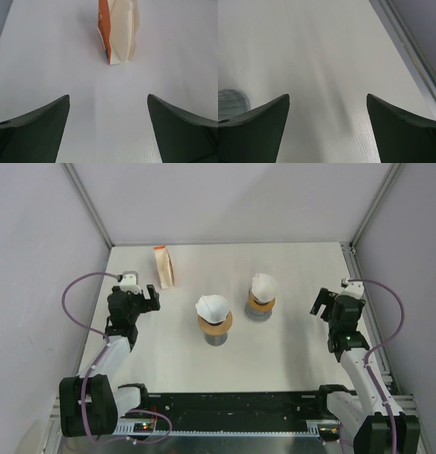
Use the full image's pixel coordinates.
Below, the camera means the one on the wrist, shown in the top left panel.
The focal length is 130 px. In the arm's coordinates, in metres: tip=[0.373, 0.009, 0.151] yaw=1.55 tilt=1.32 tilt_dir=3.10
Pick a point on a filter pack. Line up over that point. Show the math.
Filter pack: at (118, 30)
Going straight down, the gripper lands at: (105, 119)
Error right in the picture ≈ 0.023 m
Error up in the picture ≈ 0.176 m
Picture right, in the arm's axes = (cos(yaw), sin(yaw)) = (cos(1.55), sin(1.55)) = (0.021, 1.000)
Picture up, in the arm's axes = (-sin(yaw), cos(yaw)) = (-1.000, 0.021)
Move = error right * picture right + error up * picture up = 0.023 * (0.021, 1.000) + 0.176 * (-1.000, 0.021) = (-0.176, 0.027) m
Goal = tip + move = (0.373, 0.009) + (-0.176, 0.027) = (0.197, 0.036) m
Length of the move = sqrt((-0.176)^2 + 0.027^2) = 0.178 m
Lined up to begin with (within 0.02 m)? 0.178 >= 0.02, so no
